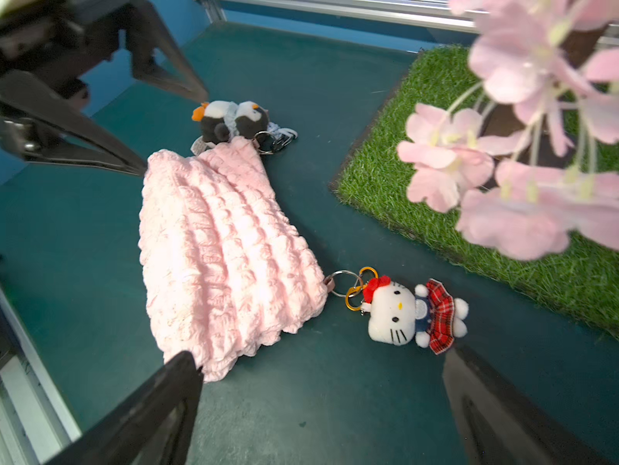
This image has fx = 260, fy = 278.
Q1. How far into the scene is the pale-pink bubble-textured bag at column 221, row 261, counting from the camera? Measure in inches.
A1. 11.4 inches.

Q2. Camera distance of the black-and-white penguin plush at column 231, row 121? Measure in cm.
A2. 42.5 centimeters.

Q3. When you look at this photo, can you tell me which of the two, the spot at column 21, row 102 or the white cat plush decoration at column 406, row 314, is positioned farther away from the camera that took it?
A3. The white cat plush decoration at column 406, row 314.

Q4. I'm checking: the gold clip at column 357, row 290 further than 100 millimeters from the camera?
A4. Yes.

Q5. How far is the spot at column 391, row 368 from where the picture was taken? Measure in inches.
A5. 10.3 inches.

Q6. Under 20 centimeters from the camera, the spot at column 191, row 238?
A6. No.

